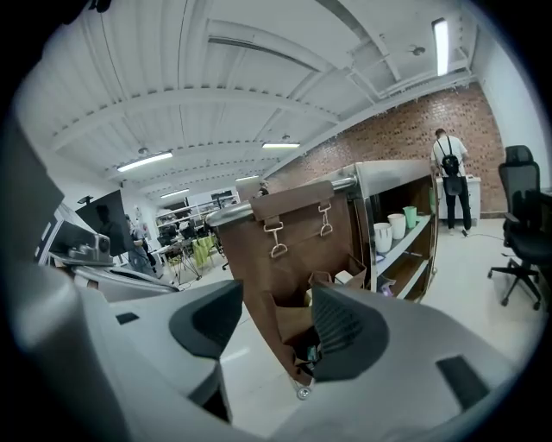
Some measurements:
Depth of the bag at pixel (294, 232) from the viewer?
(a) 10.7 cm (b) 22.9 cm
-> (b)
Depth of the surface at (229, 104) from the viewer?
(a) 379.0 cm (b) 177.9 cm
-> (b)
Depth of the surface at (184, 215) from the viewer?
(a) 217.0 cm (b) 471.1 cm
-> (b)
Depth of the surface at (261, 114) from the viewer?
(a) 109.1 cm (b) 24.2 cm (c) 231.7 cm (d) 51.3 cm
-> (c)
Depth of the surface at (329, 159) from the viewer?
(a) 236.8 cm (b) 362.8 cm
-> (b)
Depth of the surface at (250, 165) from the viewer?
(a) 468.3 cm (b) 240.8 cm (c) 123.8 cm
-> (a)
